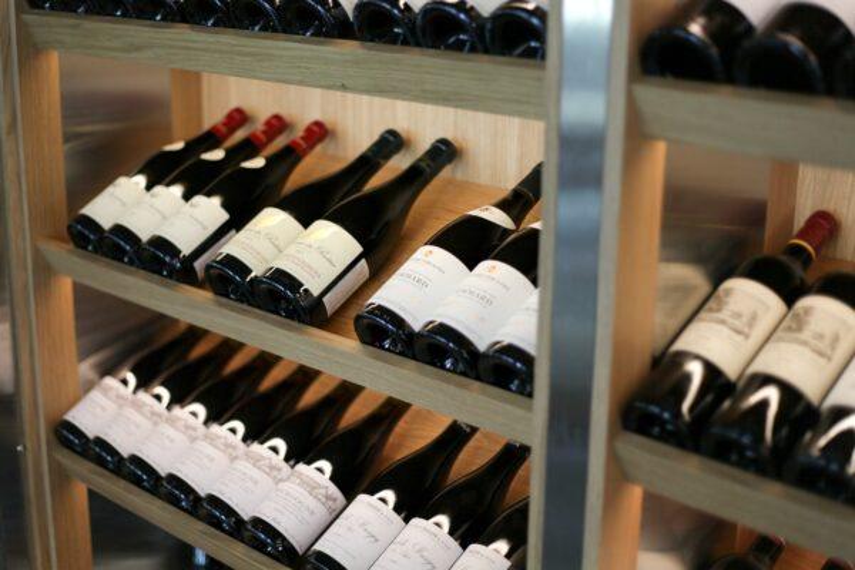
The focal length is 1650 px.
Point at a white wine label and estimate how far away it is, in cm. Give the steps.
Position in the image: (733, 325)
Endpoints: (696, 354), (773, 291)
Size in pixels = sqrt((773 - 696)^2 + (354 - 291)^2) = 99 px
Actual size ≈ 8.6 cm
Depth = focal length * actual size / size in pixels = 1650 * 8.6 / 99 = 143.3 cm
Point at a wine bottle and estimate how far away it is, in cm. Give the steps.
Position in the image: (723, 339)
Endpoints: (646, 433), (828, 214)
Size in pixels = sqrt((828 - 646)^2 + (433 - 214)^2) = 285 px
Actual size ≈ 24.8 cm
Depth = focal length * actual size / size in pixels = 1650 * 24.8 / 285 = 143.6 cm
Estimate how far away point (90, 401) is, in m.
2.047
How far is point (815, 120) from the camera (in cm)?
127.5
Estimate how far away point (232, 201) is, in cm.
193.4
